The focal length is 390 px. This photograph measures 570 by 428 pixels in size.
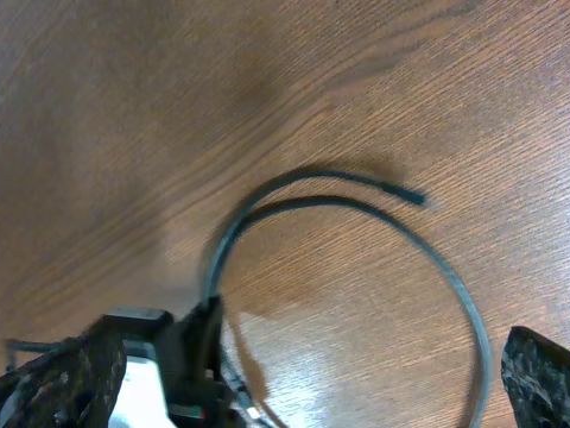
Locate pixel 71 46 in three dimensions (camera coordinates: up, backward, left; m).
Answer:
(0.129, -0.307, 0.164)

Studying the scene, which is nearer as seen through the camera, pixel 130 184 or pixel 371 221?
pixel 371 221

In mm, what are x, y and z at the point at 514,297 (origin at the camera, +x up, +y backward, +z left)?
(-53, -234, -146)

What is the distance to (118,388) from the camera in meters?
0.10

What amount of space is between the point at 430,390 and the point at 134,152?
28.9 centimetres

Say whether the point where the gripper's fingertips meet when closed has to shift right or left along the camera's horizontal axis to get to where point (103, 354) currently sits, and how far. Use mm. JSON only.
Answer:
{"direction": "left", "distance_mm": 48}

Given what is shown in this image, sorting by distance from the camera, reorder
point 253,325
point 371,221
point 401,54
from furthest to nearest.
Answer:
point 253,325 > point 371,221 > point 401,54

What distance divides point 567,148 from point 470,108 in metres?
0.06

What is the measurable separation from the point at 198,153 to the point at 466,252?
19.9 centimetres

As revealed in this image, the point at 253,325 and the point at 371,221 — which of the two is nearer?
the point at 371,221

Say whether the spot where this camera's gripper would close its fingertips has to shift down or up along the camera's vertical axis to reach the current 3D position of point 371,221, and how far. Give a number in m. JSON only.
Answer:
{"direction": "up", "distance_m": 0.029}

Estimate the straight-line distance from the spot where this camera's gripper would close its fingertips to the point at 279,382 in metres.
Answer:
0.25

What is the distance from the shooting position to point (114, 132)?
0.32 metres

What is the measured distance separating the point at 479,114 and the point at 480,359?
0.16 m

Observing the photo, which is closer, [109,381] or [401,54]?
[109,381]

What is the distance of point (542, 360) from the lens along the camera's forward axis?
76mm

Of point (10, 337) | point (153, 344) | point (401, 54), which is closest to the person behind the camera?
point (153, 344)

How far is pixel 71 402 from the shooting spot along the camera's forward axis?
0.08 m

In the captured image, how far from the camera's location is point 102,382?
0.293 feet

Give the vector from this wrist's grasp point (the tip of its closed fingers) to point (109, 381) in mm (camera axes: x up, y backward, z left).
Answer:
(-4, 3, 47)

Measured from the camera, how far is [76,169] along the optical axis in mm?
341

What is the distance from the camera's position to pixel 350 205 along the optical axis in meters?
0.26

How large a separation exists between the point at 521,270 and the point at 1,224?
18.05 inches

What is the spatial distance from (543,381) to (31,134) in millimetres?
400

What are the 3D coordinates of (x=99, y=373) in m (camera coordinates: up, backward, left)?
(-0.035, -0.088, 0.041)

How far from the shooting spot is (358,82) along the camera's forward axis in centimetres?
23.4

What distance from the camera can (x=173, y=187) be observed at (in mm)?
308
